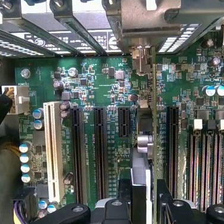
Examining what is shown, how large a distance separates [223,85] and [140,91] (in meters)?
0.070

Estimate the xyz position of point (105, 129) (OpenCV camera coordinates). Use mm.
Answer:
(-5, 16, 205)

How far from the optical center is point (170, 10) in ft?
0.287

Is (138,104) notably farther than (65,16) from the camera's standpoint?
Yes

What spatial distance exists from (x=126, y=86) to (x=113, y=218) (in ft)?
0.415

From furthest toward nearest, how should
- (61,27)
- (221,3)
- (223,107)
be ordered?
(223,107) → (61,27) → (221,3)

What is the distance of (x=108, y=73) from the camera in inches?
7.92

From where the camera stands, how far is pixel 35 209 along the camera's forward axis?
0.695 feet

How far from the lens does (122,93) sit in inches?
7.93

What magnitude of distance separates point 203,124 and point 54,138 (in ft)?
0.403

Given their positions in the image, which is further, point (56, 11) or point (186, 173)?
point (186, 173)

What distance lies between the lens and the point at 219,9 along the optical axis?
0.280 ft

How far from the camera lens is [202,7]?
0.085 metres

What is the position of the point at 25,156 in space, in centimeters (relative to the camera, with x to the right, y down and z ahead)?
(-7.6, 4.0, 21.0)

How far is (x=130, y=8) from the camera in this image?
9.0cm

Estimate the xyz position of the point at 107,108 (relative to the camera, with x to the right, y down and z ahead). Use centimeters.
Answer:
(-0.3, -0.2, 20.4)

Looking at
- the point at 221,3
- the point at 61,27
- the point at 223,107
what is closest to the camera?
the point at 221,3

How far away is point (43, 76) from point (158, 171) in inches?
5.11

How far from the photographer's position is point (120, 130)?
0.663ft

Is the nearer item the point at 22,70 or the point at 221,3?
the point at 221,3

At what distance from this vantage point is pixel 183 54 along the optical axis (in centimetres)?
19.3

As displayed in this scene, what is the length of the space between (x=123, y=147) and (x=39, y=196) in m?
0.088

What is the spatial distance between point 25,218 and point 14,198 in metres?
0.020
